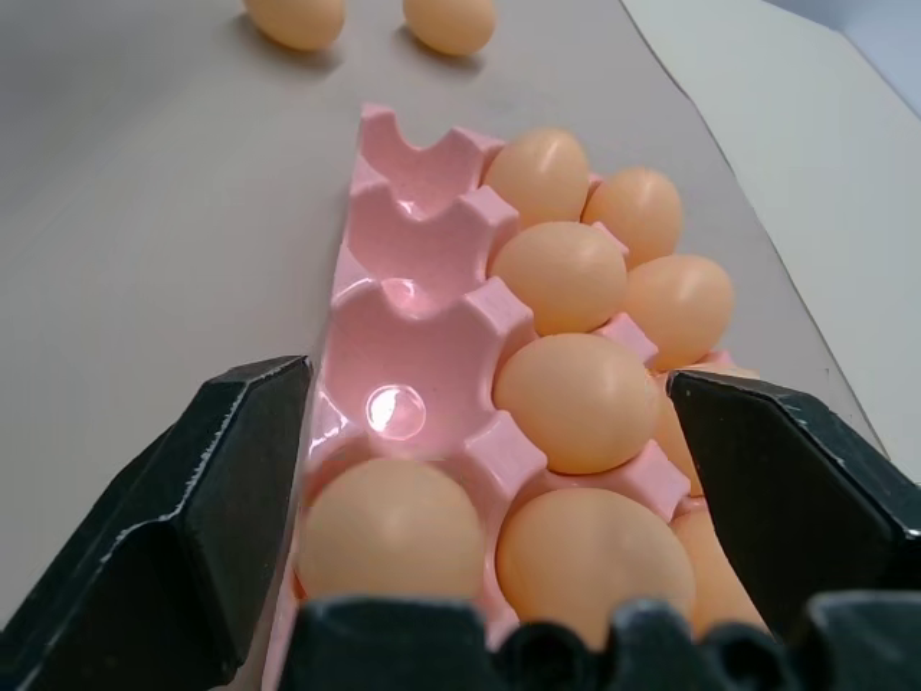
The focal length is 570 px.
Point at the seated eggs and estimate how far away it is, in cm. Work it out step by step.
Position in the image: (389, 526)
Endpoints: (301, 529), (481, 530)
Size in the image = √((481 - 301)² + (530 - 529)²) = 180 px
Actual size ≈ 3.7 cm
Depth = focal length · actual size / size in the image = 570 · 3.7 / 180 = 11.7 cm
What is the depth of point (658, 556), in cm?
12.2
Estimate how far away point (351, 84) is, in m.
0.259
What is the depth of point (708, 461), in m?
0.090
